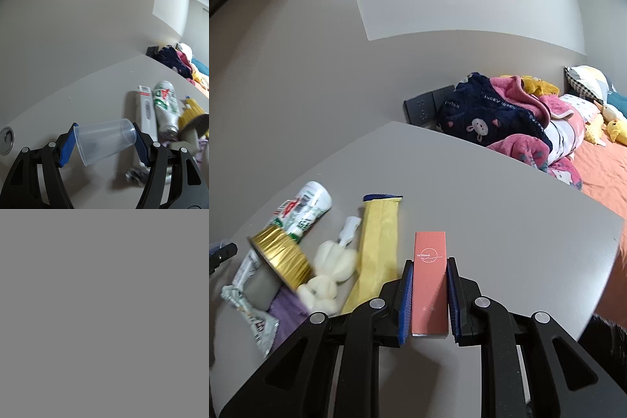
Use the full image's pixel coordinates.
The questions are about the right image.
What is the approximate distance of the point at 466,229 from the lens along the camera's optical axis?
181 mm

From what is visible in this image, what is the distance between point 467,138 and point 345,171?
27.3 centimetres

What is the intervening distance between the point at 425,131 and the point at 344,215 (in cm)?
22.5

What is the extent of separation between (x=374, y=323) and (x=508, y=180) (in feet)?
0.683

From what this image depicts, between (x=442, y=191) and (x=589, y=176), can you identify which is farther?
(x=589, y=176)

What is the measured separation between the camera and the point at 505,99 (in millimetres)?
379

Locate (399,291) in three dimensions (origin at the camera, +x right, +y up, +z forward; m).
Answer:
(-0.009, -0.038, 0.086)

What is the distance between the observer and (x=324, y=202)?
0.239m

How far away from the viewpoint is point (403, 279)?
96 mm

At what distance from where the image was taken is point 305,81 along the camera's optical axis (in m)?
0.283

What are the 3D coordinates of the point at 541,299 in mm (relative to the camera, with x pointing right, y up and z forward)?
(93, -68, 116)

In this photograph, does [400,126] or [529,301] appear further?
[400,126]

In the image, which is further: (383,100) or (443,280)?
(383,100)

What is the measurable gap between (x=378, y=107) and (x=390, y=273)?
39.8 cm

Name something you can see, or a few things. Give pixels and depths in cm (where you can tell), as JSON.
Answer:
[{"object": "slim pink box", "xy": [430, 273], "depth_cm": 10.4}, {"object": "yellow wrapper", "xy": [375, 245], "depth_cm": 16.7}, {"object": "table", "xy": [510, 209], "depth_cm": 18.4}, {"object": "gold foil cup", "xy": [279, 257], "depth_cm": 13.4}, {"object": "crumpled wrapper", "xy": [253, 318]}]

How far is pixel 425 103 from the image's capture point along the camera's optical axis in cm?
47.2

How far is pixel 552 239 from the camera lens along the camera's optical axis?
0.483 ft

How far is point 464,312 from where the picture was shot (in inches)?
2.75
